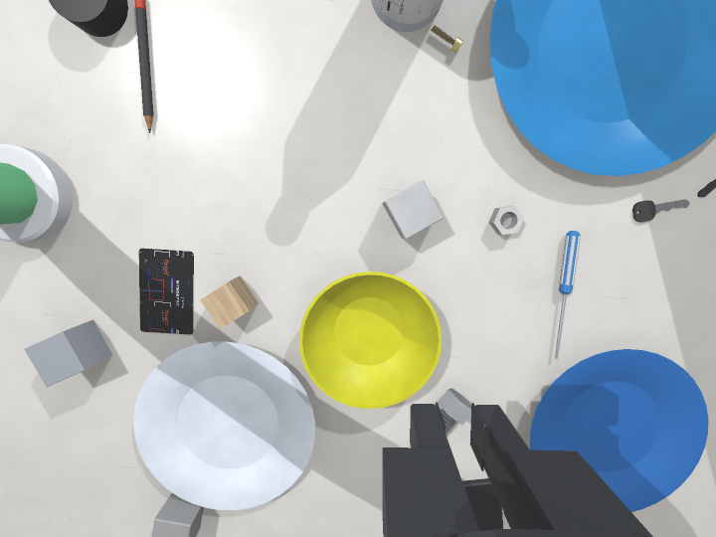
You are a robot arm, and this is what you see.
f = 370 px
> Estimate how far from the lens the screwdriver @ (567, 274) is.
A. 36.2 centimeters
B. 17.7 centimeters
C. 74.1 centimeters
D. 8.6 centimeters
A.
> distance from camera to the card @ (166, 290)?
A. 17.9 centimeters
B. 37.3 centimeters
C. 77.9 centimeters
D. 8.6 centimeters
B.
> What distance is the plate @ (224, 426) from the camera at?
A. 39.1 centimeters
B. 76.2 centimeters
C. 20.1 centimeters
A.
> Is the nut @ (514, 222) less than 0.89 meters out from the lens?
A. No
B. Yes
B.
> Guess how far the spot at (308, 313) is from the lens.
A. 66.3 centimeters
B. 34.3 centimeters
B.
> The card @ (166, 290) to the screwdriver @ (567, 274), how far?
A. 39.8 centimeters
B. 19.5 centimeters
A.
